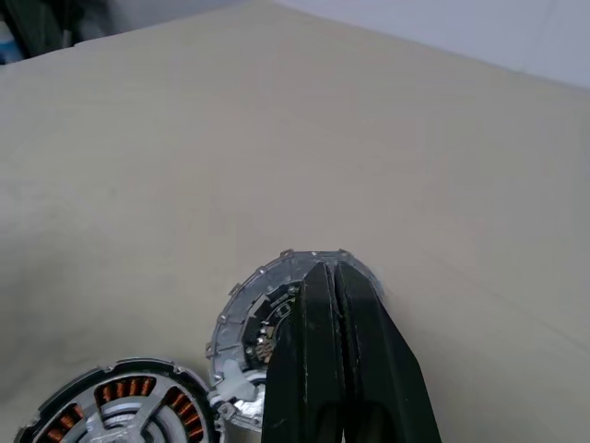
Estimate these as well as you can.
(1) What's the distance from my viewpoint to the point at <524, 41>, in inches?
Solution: 18.8 inches
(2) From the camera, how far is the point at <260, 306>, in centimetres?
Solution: 14.9 centimetres
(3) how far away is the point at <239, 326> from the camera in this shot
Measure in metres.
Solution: 0.155 metres
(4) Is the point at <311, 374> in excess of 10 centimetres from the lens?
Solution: no
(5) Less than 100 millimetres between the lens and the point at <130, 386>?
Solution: no
